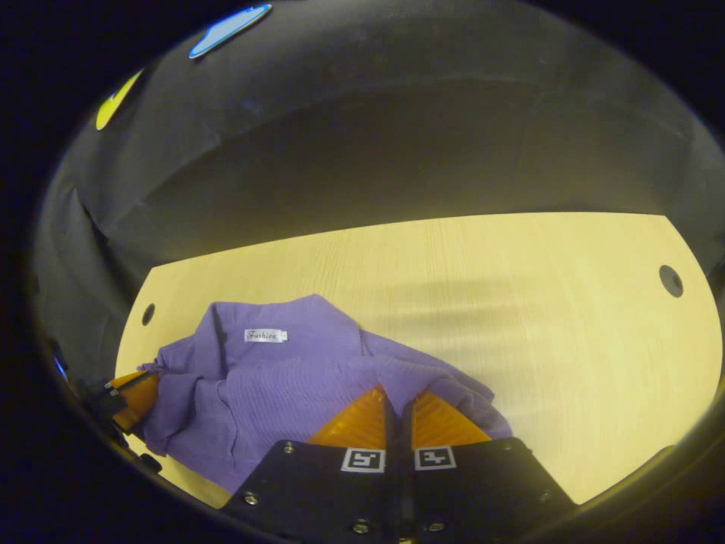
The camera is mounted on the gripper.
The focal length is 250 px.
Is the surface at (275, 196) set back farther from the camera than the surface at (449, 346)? yep
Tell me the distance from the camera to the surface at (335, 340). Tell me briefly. It's roughly 0.206 m from the lens.
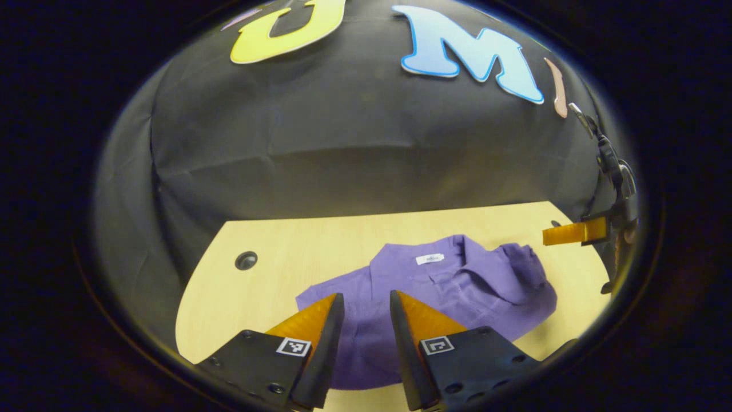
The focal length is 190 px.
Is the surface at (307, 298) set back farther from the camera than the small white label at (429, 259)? nope
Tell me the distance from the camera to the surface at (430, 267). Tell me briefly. It's roughly 0.307 m from the lens.
